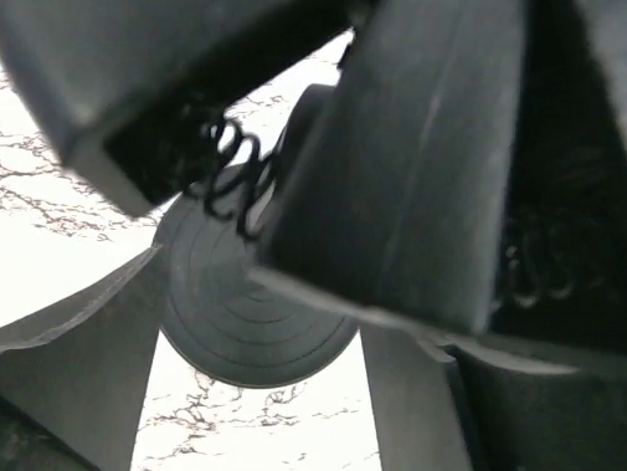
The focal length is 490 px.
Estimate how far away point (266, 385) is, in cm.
22.5
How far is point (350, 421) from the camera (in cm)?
23.3
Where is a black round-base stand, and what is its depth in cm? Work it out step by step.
Location: (245, 334)
Endpoints: (159, 253), (313, 373)
Apparent size = √((313 - 159)² + (373 - 253)²) = 195 px
True size ≈ 9.2 cm
Depth = focal length · true size / apparent size = 490 · 9.2 / 195 = 23.1 cm
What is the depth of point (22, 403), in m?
0.07
